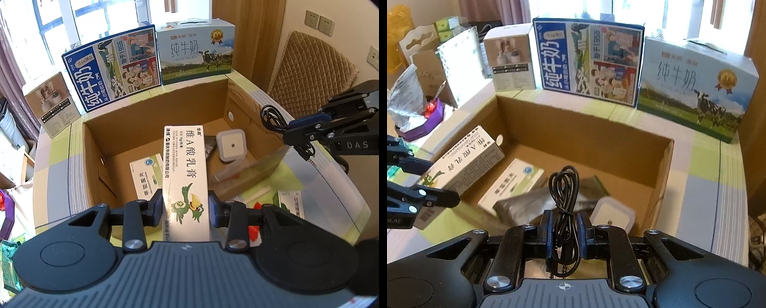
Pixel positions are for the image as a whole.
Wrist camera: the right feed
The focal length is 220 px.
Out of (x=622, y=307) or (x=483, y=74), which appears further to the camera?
(x=483, y=74)

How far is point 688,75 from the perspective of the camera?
42.9 cm

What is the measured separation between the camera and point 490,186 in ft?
1.330

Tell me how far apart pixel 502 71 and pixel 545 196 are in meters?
0.429

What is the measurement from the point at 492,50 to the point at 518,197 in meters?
0.424

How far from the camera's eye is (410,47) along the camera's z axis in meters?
1.008

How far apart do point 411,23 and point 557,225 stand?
165.0 centimetres

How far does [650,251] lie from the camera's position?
77 millimetres

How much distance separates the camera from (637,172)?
38.4 cm

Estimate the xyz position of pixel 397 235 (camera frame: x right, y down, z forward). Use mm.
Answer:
(-349, 158, 321)

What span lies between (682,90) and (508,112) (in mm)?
377

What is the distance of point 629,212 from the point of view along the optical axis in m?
0.309

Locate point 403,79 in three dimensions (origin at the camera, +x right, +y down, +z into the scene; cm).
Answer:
(-86.5, -39.1, 85.6)

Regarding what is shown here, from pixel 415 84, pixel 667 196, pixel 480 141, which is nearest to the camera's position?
pixel 480 141

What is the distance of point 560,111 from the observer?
14.34 inches

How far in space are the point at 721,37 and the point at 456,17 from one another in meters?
1.391

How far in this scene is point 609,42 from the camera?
465 millimetres

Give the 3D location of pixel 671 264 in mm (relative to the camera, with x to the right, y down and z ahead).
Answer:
(31, 35, 62)

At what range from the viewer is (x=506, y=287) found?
52mm

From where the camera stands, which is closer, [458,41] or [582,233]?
[582,233]

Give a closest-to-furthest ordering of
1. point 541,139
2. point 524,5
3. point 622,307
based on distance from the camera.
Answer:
point 622,307, point 541,139, point 524,5

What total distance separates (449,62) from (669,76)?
3.529 feet

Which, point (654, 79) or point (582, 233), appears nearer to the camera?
point (582, 233)
